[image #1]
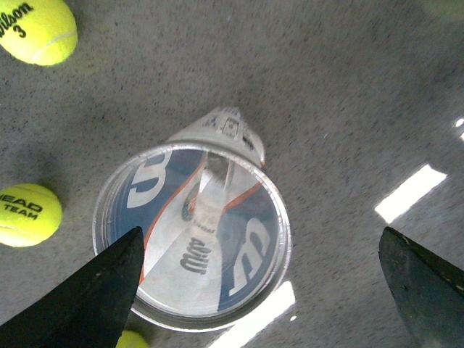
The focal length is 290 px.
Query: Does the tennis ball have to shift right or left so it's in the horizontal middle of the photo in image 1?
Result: right
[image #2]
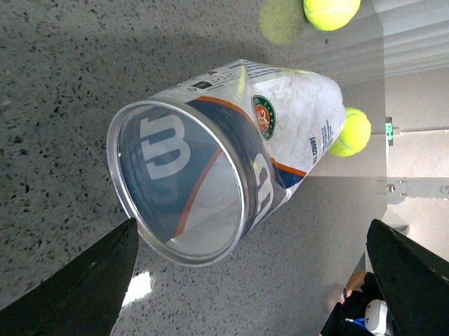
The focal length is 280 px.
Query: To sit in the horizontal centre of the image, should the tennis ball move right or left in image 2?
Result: left
